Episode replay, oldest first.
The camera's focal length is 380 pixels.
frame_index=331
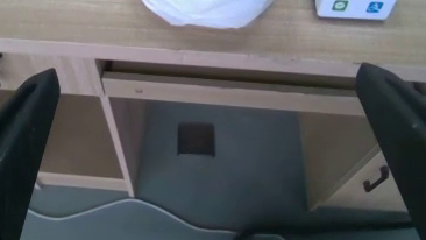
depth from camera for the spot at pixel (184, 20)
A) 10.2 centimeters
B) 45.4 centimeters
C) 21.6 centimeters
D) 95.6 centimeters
B
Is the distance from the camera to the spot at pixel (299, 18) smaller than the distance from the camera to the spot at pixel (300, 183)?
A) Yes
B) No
A
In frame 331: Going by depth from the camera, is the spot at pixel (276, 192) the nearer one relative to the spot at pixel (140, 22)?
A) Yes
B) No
B
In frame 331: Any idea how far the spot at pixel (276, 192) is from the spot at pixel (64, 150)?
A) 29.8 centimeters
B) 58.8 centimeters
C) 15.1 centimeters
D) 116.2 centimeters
B
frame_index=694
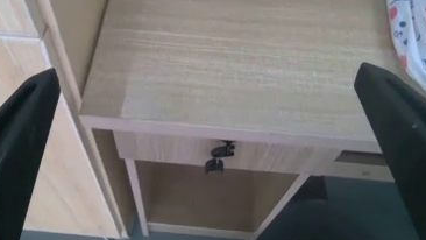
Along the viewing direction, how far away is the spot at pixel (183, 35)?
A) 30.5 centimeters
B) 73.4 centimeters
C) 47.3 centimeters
C
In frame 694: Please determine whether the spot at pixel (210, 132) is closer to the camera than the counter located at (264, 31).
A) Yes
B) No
A
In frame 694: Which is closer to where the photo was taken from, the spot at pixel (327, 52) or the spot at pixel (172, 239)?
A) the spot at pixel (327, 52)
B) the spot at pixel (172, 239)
A
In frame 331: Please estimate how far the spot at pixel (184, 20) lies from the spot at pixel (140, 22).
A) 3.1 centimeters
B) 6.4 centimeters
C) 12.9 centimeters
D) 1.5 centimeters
B
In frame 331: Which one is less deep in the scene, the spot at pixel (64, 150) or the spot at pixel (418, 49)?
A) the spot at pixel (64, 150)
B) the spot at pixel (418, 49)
B
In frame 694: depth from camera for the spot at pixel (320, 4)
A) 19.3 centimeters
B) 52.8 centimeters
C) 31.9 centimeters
B
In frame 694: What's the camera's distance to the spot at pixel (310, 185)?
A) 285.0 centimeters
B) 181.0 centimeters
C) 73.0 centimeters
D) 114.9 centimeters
D
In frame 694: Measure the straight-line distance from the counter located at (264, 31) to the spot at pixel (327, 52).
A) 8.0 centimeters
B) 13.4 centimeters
A
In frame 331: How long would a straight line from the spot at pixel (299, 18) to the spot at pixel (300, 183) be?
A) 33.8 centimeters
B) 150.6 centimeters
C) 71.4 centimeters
C
